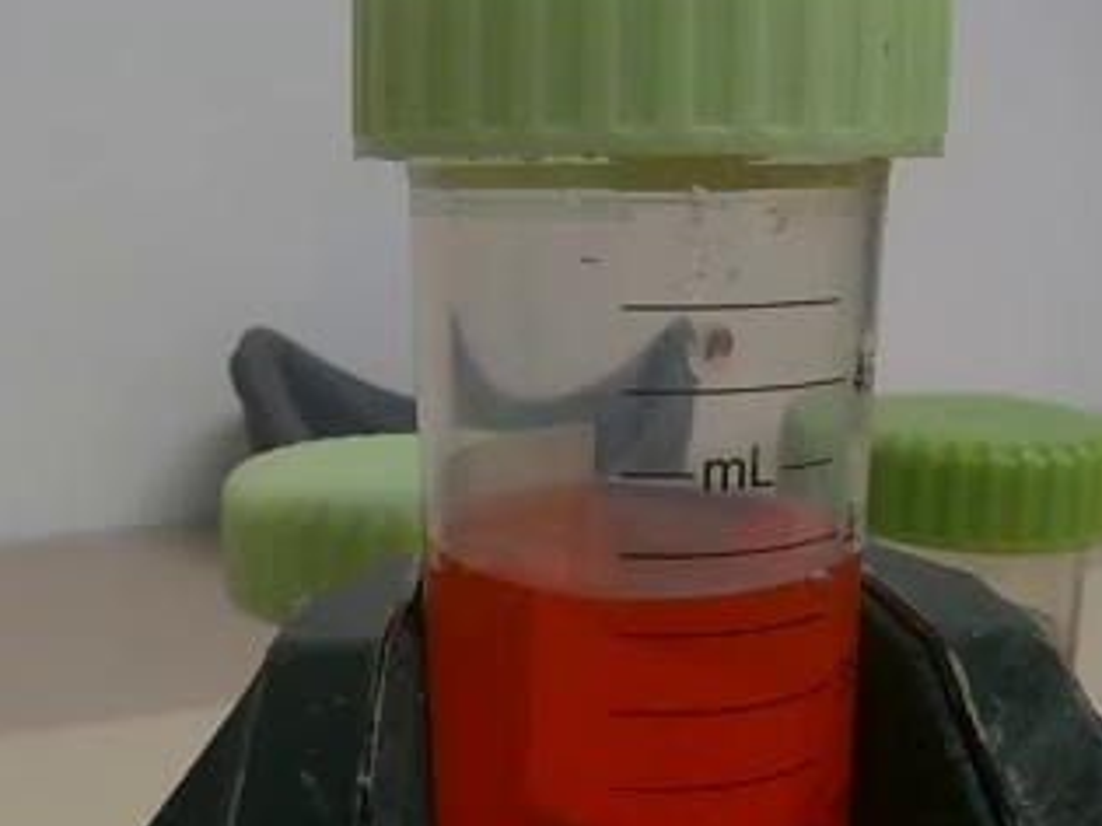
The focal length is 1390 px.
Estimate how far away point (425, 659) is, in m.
0.093
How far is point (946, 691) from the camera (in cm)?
7.9
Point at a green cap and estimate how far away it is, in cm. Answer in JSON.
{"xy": [750, 33], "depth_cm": 7.0}
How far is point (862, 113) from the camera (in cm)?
7.3
